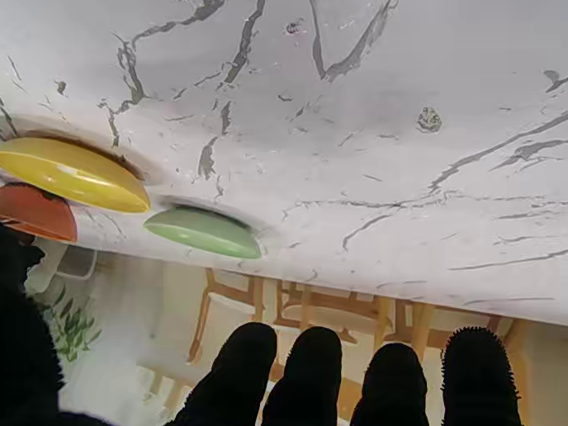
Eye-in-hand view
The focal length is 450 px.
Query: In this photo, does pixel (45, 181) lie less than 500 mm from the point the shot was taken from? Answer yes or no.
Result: Yes
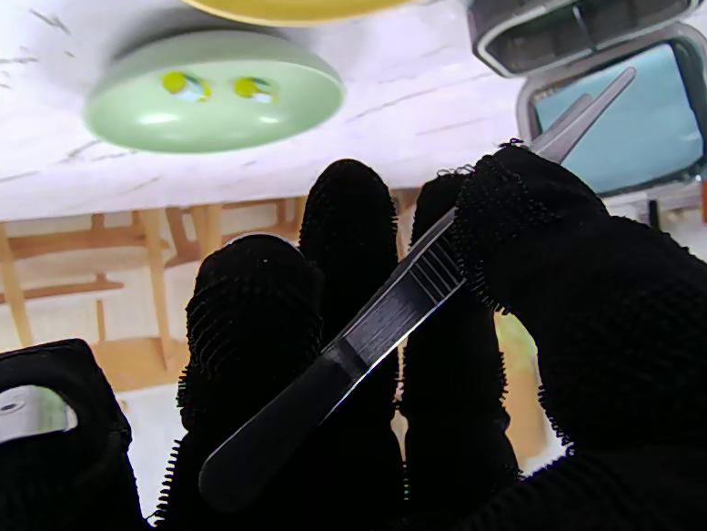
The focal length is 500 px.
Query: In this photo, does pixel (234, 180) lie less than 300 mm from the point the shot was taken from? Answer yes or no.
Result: No
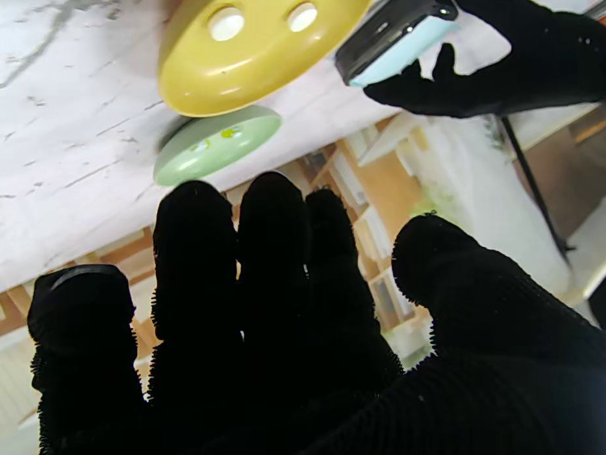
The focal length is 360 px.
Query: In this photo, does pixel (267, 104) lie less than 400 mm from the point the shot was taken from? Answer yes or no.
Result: Yes
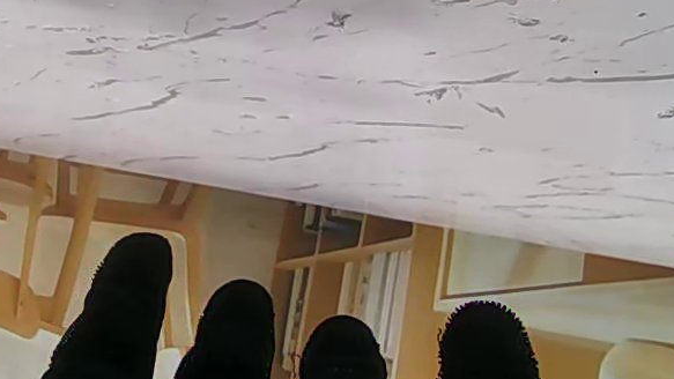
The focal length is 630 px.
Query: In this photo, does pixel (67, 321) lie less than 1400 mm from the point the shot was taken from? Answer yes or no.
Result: Yes
